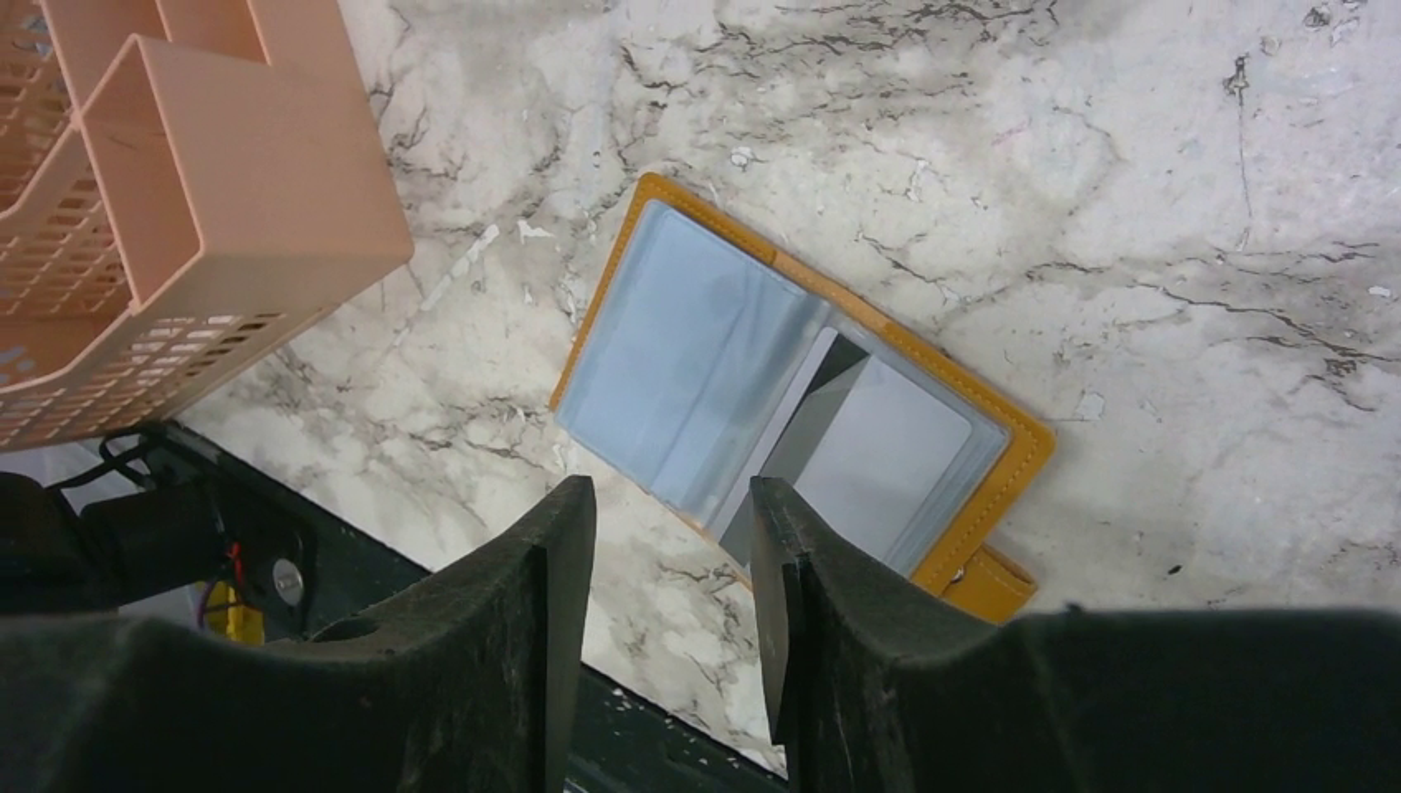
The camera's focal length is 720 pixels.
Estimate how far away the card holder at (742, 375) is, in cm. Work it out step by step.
True size ≈ 16.2 cm
Edges: (594, 298), (1023, 572)
Apparent size = √((1023 - 594)² + (572 - 298)²) = 509 px
Distance from the camera = focal length × true size / apparent size = 720 × 16.2 / 509 = 22.9 cm
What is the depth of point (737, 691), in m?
0.27
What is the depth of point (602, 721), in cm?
31.0
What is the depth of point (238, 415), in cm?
43.2
